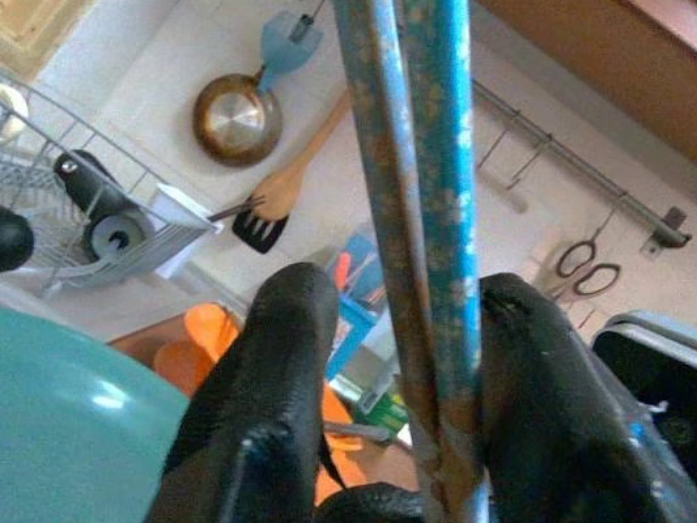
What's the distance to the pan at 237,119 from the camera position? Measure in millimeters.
788 mm
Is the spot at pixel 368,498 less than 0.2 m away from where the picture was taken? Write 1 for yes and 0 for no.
1
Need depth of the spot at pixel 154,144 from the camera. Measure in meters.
0.823 m
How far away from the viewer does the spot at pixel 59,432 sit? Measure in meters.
0.280 m
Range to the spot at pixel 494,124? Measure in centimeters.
81.2 cm
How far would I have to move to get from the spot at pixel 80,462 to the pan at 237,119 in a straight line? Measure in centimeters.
60.5 cm
